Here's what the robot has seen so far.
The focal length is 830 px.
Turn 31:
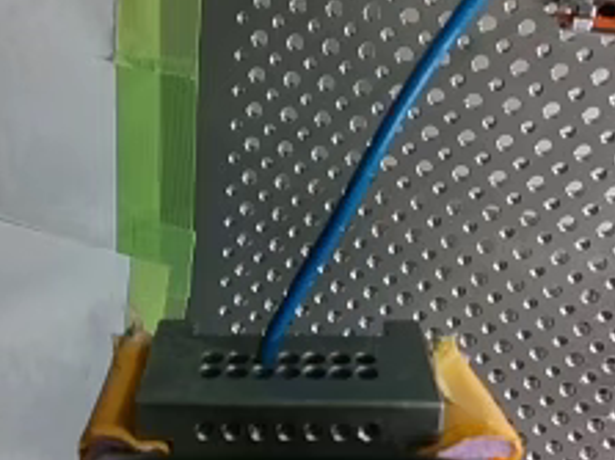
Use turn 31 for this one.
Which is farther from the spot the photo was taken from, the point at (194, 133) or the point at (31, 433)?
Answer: the point at (31, 433)
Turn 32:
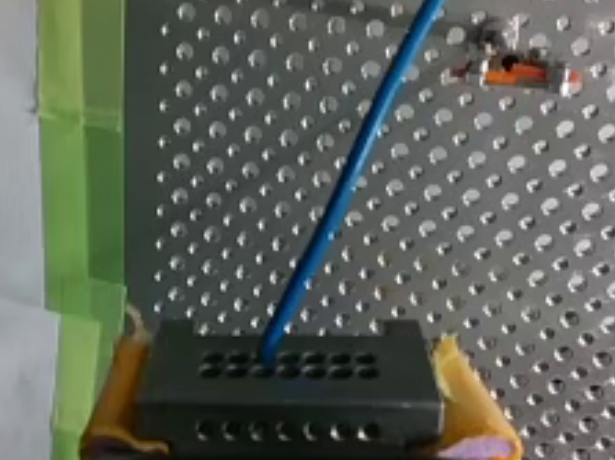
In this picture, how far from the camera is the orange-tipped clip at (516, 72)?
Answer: approx. 26.9 centimeters
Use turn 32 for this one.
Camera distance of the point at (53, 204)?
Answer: approx. 48.3 centimeters
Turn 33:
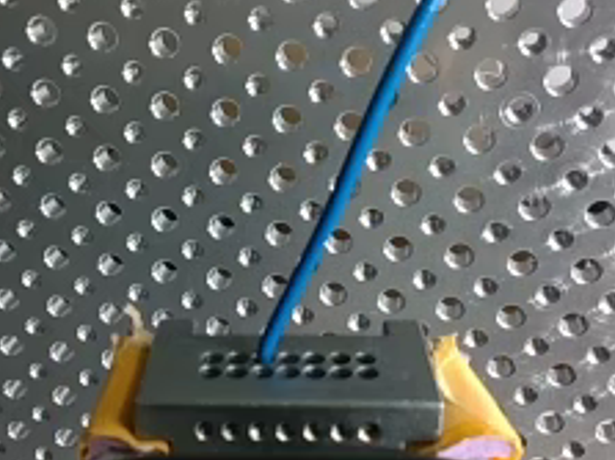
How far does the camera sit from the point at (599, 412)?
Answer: approx. 29.4 centimeters
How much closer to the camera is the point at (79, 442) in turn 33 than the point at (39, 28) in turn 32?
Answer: 12.4 centimeters
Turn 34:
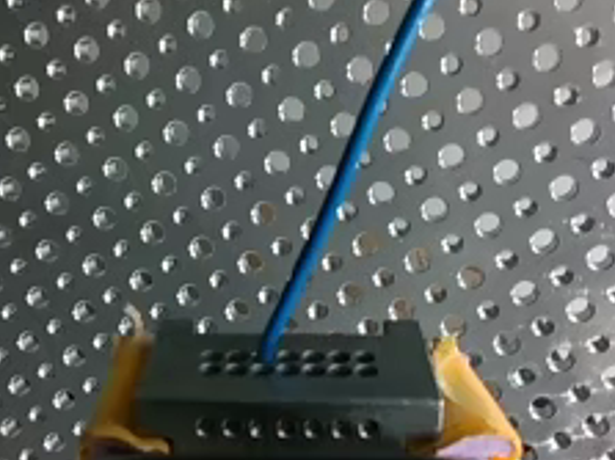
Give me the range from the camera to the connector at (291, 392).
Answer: approx. 11.6 centimeters
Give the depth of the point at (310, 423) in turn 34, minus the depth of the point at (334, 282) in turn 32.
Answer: -35.1 centimeters
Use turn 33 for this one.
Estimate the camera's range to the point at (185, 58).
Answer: approx. 26.1 centimeters
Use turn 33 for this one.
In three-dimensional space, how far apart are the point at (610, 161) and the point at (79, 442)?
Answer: approx. 22.5 centimeters
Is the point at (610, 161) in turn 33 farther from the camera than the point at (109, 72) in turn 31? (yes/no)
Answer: no
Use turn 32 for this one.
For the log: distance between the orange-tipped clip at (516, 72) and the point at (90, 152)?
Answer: approx. 27.7 centimeters
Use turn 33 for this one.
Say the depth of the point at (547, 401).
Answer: approx. 29.5 centimeters
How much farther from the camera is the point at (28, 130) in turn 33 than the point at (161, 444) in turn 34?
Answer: 16.0 centimeters
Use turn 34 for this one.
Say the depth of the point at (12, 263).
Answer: approx. 33.0 centimeters
